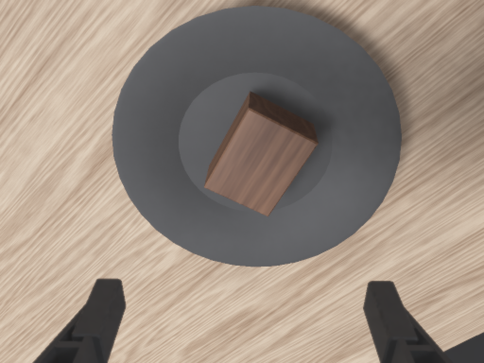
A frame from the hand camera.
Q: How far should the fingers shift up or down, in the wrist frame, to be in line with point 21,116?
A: Up by 0.4 cm
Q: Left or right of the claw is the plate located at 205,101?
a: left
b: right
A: a: left
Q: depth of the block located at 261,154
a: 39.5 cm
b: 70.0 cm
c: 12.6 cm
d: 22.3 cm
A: d: 22.3 cm
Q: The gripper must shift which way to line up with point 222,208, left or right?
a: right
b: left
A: b: left
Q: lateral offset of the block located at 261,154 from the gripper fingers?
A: Right by 0.8 cm
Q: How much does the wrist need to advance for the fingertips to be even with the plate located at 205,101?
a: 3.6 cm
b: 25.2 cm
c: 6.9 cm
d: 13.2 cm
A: d: 13.2 cm
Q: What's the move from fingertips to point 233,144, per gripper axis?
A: Left by 0.6 cm; up by 0.3 cm; forward by 10.5 cm
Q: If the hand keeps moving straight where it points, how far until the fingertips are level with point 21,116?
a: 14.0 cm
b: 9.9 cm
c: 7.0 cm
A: a: 14.0 cm
